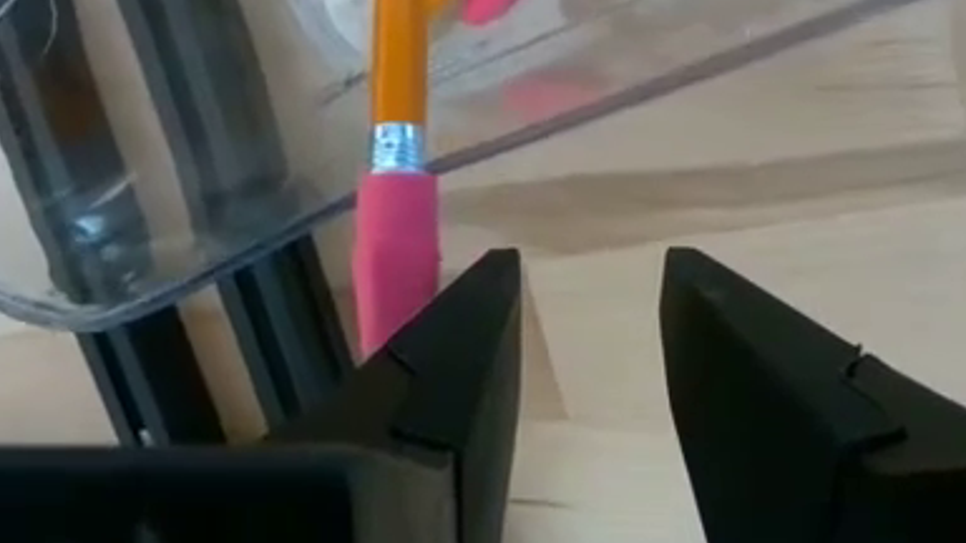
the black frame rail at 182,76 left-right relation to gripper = left
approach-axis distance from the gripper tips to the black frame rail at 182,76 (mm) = 104
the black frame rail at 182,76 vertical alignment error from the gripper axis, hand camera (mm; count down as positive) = -5
